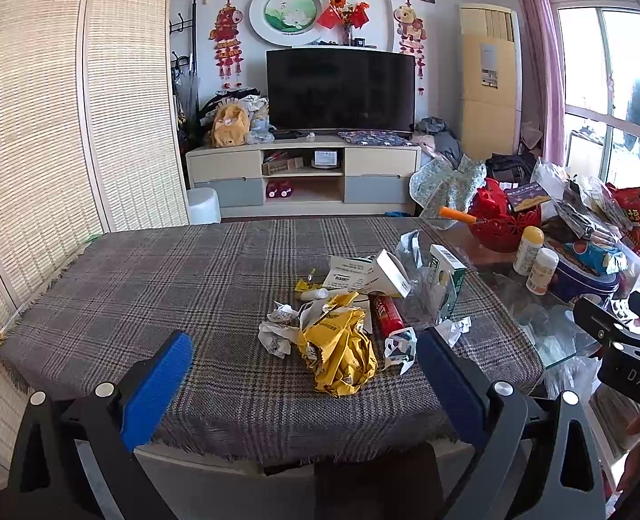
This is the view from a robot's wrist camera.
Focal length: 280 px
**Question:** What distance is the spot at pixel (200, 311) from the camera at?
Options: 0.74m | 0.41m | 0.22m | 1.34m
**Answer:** 0.41m

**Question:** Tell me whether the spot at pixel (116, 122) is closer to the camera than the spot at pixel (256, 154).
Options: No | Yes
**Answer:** Yes

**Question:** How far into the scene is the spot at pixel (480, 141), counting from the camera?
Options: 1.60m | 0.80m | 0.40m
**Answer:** 1.60m

